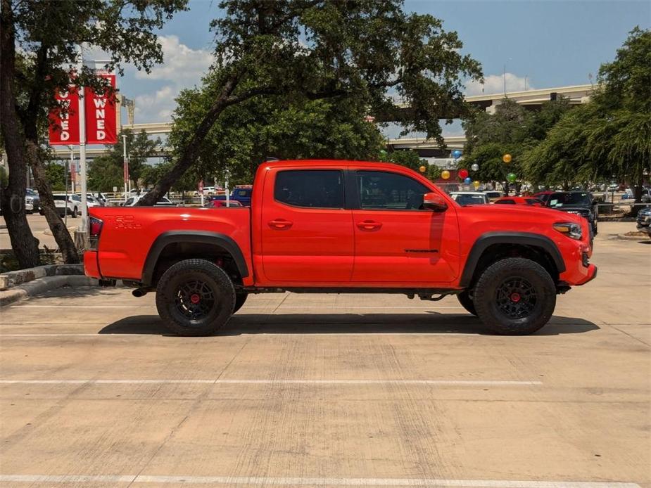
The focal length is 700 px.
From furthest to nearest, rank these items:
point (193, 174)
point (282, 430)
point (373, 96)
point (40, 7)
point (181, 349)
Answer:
point (193, 174) → point (373, 96) → point (40, 7) → point (181, 349) → point (282, 430)

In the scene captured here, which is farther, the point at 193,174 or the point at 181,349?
the point at 193,174

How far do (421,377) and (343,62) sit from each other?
9.51 m

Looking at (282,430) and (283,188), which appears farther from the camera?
(283,188)

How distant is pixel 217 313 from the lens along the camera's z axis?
8.36 m

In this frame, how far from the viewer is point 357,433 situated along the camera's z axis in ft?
16.7

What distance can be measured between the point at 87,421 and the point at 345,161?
15.0 ft

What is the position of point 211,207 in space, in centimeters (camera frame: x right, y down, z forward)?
(-140, -45, 863)

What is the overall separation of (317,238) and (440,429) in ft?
11.6

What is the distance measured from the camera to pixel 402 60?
1567 cm

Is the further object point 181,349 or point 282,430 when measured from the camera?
point 181,349

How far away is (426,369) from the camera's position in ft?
22.6

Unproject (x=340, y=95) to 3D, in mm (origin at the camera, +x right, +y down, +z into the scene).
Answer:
(326, -3266, 15469)

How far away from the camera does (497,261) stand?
8.41 m

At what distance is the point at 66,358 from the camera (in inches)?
291

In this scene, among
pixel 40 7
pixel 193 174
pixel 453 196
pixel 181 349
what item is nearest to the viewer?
pixel 181 349

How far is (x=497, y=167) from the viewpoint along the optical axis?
61906 millimetres

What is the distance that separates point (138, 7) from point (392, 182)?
8009mm

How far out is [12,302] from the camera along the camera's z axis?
11.1 meters

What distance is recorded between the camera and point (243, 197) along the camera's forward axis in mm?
38719

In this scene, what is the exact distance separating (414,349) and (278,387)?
6.77 feet

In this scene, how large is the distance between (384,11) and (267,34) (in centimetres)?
257

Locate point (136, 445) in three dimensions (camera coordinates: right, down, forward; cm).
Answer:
(-132, 140, 488)
